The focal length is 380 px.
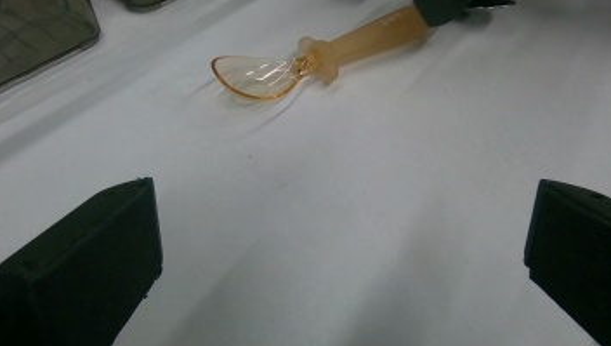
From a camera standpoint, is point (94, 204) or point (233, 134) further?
point (233, 134)

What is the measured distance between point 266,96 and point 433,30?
0.12 meters

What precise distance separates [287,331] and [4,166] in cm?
11.6

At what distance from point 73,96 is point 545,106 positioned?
0.23 meters

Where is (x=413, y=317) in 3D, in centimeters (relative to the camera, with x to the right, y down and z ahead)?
(3.5, 4.7, 12.3)

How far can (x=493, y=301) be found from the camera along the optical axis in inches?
5.09

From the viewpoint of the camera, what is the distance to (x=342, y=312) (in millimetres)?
121

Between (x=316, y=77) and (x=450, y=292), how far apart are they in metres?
0.11

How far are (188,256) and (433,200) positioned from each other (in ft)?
0.31

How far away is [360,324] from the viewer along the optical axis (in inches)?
4.70

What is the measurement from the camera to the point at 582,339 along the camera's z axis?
0.13 meters

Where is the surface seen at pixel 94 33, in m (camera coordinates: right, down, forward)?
(-0.098, -0.064, 0.173)

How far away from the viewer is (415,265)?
13.3cm

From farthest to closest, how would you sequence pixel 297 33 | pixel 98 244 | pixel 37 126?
pixel 297 33
pixel 37 126
pixel 98 244

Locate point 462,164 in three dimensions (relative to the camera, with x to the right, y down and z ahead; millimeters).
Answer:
(69, -4, 163)

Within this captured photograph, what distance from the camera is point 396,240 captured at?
0.453ft

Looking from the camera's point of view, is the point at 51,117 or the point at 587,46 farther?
the point at 587,46

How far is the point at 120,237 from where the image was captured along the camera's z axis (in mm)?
72

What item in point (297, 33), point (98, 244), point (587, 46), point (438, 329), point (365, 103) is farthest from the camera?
point (587, 46)

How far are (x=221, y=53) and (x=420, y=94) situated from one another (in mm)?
101

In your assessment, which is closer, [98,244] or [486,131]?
[98,244]

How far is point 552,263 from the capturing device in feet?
0.25

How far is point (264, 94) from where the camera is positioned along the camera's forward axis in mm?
172
